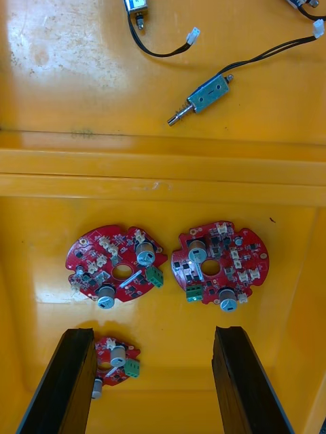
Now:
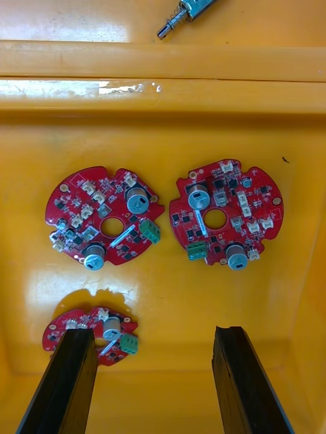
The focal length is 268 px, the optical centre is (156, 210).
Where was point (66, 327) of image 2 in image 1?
hidden
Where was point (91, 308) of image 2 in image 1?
[100, 338]
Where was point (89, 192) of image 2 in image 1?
[104, 247]
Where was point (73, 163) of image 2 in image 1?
[91, 218]
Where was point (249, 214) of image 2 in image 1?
[240, 266]
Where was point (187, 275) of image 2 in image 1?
[184, 311]
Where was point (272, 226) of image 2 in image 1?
[258, 276]
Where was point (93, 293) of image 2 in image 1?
[101, 324]
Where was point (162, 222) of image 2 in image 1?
[165, 267]
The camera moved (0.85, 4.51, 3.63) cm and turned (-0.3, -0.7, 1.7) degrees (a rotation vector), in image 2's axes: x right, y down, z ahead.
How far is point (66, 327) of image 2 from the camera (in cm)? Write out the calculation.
Same point in image 1: hidden, so can't triangulate
Estimated depth ≈ 25.0 cm
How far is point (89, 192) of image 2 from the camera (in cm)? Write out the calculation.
Same point in image 1: (104, 247)
Lens distortion: small
Without the rotation = (104, 247) rotated by (0.3, 0.7, -1.7) degrees = (109, 247)
Parallax in y = 247 − 192 = 55 px
Pixels from centre = 247 − 210 = 37 px
Depth = (focal length × move down − pixels from centre × move ahead) ÷ parallax = (268 × 4.51 − 37 × 3.63) ÷ 55 = (1208.68 − 134.31) ÷ 55 = 1074.37 ÷ 55 = 19.5 cm
